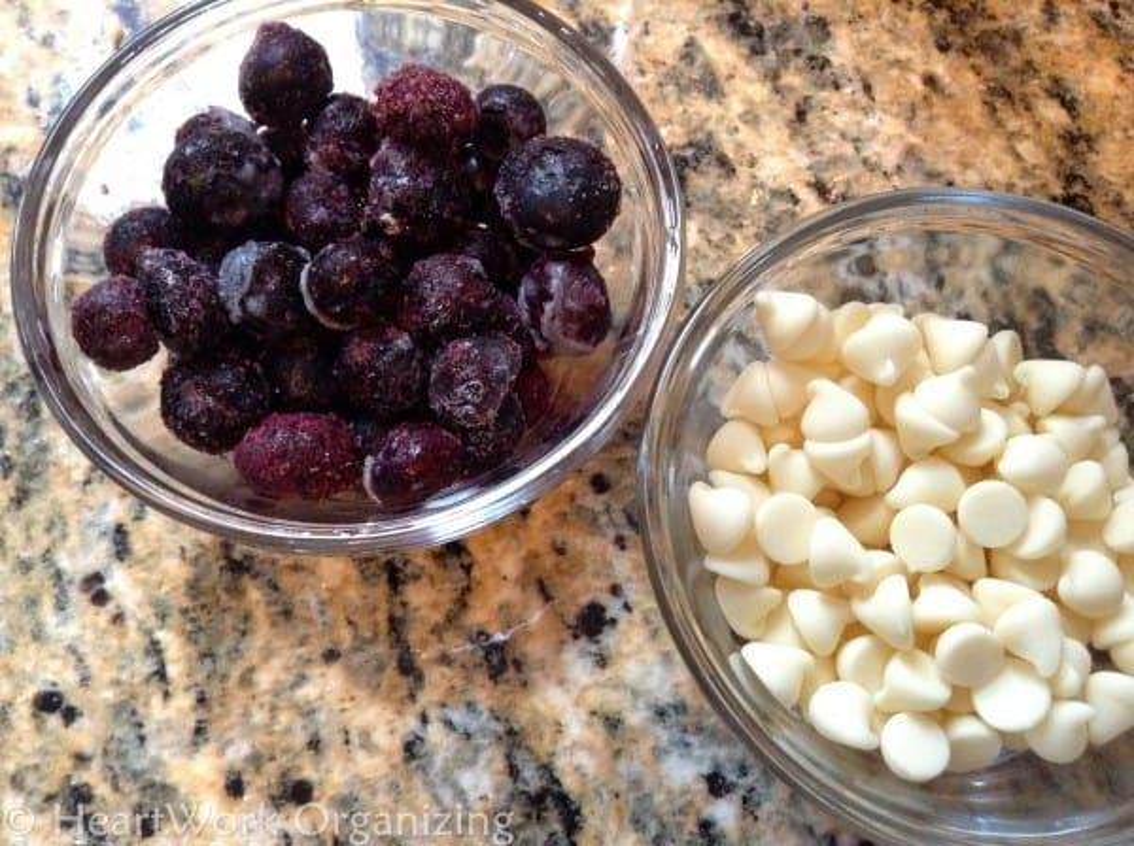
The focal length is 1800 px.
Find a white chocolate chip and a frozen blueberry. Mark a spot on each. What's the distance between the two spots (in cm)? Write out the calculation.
White chocolate chip: pixel (1013, 697), depth: about 24.7 cm
Frozen blueberry: pixel (454, 301), depth: about 24.9 cm
Offset in the image plane: about 9.4 cm
Depth offset = 24.9 - 24.7 = 0.2 cm
Straight-line distance = sqrt(offset in the image plane^2 + depth offset^2) = sqrt(9.4^2 + 0.2^2) = 9.4 cm
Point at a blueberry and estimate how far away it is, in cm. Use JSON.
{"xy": [558, 193], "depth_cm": 24.8}
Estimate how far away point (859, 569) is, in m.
0.248
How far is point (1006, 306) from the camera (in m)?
0.280
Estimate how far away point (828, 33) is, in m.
0.295
